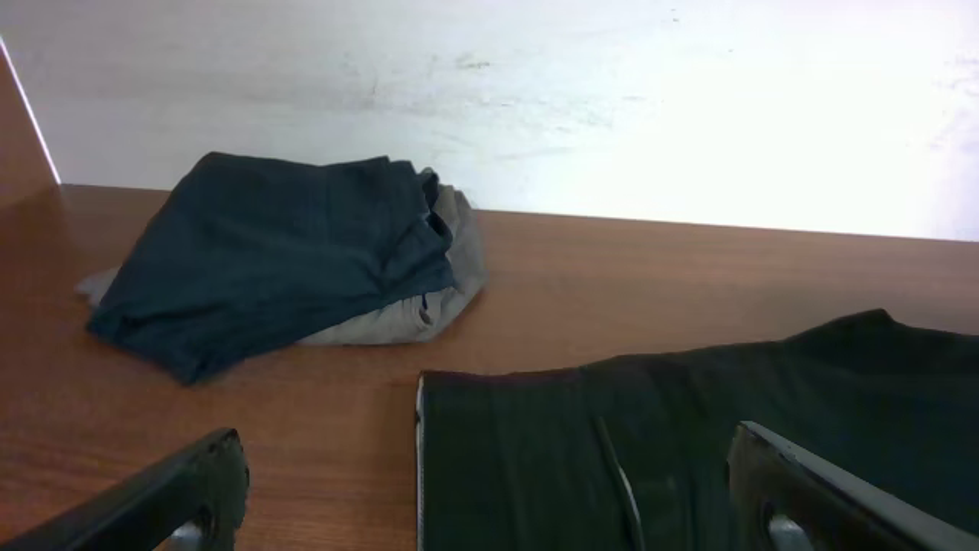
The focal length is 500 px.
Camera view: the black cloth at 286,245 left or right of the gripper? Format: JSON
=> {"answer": "left"}
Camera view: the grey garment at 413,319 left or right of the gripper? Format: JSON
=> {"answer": "left"}
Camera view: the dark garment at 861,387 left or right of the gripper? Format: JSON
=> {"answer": "right"}
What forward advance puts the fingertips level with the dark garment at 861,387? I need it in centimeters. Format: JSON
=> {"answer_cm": 21.7}
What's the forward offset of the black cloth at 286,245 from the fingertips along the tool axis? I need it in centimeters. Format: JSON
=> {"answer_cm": 29.8}
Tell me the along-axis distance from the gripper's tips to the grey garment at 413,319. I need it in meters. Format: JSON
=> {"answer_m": 0.247}
